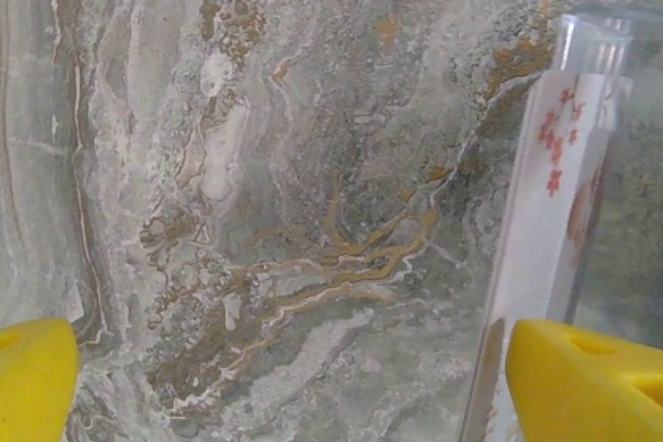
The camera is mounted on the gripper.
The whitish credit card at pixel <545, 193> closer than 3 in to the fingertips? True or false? True
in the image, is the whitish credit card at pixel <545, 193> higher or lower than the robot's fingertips Higher
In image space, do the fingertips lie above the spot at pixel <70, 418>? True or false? True
